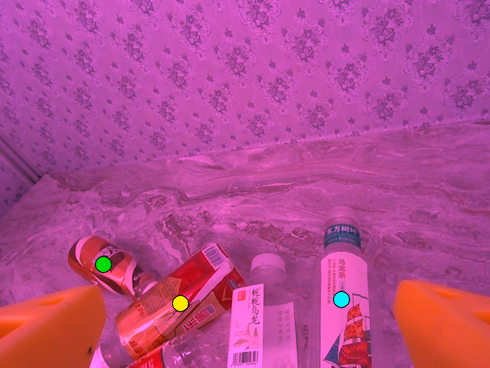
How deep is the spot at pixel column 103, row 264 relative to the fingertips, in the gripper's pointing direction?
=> 0.247m
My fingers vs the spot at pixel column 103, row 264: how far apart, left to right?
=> 0.192m left
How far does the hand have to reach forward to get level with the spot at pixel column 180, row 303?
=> 0.162m
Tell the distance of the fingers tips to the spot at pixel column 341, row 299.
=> 0.200m
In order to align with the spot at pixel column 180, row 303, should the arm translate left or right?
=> Left
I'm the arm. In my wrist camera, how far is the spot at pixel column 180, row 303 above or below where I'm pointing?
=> 0.176m down
